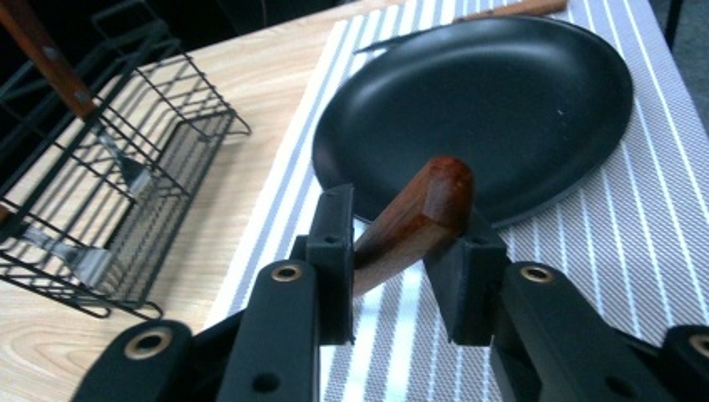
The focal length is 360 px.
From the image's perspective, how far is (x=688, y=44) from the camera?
883 millimetres

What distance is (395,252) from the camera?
0.09 m

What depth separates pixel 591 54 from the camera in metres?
0.24

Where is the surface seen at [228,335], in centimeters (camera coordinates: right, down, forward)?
(-2.4, 2.5, 6.8)

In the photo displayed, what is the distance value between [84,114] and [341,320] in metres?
0.23

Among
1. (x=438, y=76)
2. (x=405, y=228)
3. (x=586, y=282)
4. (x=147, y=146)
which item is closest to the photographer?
(x=405, y=228)

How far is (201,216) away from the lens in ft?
1.10

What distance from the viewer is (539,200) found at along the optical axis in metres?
0.19

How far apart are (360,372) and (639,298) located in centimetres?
14.1

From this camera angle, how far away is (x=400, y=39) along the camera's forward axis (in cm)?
38.3

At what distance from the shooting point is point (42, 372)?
292 millimetres

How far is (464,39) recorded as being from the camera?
307 mm

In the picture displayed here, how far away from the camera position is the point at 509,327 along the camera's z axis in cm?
7.2

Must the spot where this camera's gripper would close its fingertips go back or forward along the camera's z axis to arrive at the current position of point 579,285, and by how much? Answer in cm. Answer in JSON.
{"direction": "forward", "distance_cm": 6.9}

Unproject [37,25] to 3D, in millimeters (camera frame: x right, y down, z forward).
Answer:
(-170, -94, 195)

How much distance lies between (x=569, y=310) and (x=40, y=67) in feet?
0.89

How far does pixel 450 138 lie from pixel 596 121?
0.09 m

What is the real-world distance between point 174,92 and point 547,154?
513 millimetres

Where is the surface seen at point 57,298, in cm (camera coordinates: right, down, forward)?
(-23.2, 7.7, 28.3)

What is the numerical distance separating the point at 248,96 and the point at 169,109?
14.0 centimetres

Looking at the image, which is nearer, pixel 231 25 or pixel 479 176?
pixel 479 176

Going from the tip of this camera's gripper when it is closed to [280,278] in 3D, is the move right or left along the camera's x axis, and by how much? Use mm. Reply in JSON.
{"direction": "left", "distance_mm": 23}

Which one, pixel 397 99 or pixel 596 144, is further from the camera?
pixel 397 99

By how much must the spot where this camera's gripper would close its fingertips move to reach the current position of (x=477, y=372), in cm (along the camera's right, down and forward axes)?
(5.1, 7.7, 6.4)

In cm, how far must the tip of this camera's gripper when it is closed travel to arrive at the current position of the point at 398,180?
14.6

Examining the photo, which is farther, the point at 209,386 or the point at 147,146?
the point at 147,146

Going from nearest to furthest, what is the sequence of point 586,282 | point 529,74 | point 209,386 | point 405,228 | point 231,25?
point 209,386 → point 405,228 → point 586,282 → point 529,74 → point 231,25
